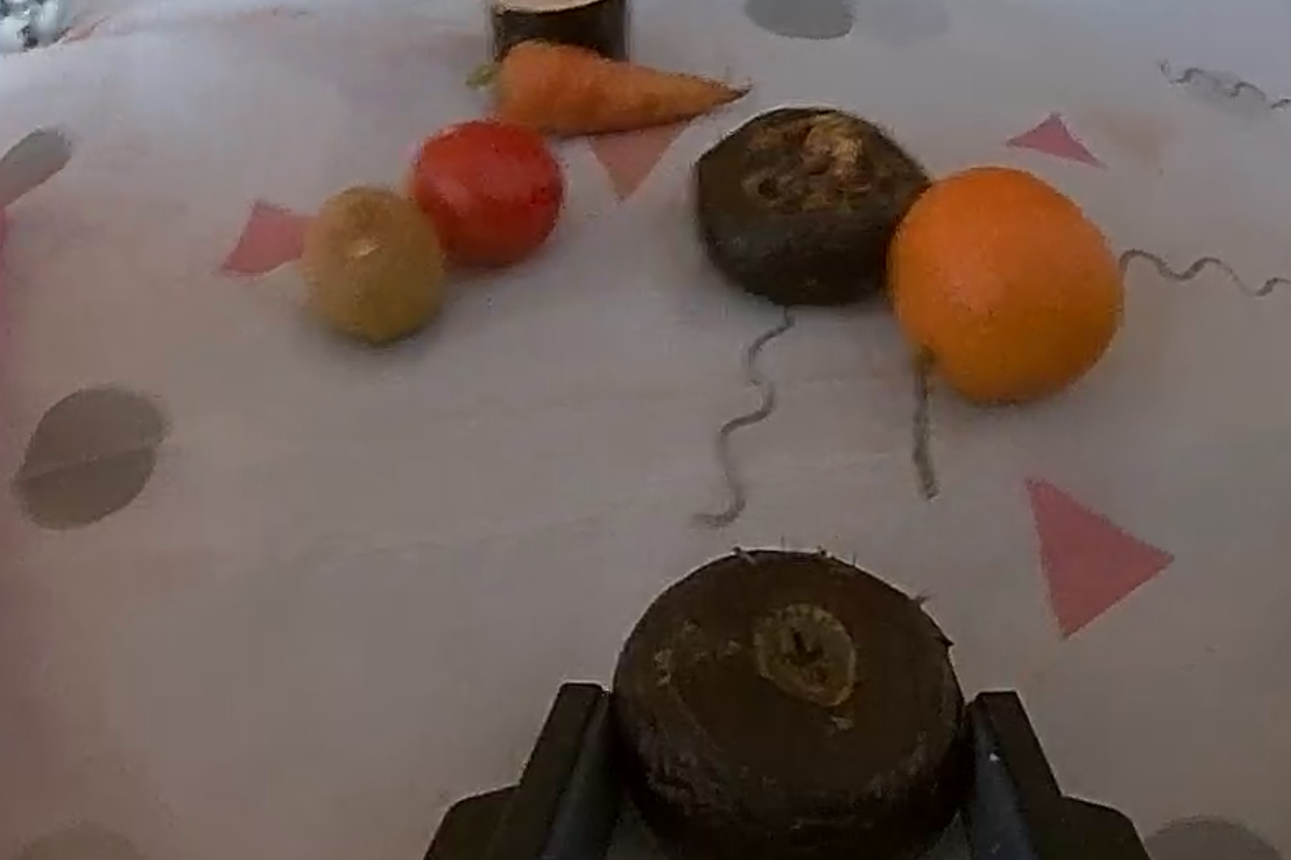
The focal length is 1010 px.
Compared with the dark round fruit seen at column 788, row 707, which side is the orange seen at column 999, row 277 on in the image, left or right?
Right
The gripper's maximum opening is 8 centimetres. Is the orange seen at column 999, row 277 too wide to go between the fingers?
No
Which vertical direction in the frame gets the orange seen at column 999, row 277 over to the dark round fruit seen at column 788, row 707?
Down
